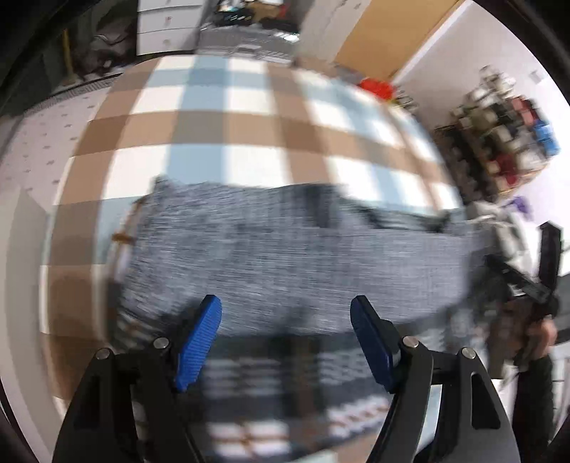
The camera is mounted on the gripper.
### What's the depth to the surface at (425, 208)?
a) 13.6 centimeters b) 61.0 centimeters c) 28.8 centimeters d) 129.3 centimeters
c

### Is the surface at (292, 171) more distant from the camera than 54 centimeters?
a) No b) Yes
a

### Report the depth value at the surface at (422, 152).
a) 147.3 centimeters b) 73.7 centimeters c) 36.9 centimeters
c

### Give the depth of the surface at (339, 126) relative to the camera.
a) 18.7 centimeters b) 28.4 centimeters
b

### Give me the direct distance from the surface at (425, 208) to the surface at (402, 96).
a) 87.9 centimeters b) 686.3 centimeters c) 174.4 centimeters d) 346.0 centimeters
c

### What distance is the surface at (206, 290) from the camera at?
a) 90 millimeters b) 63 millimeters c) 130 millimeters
c

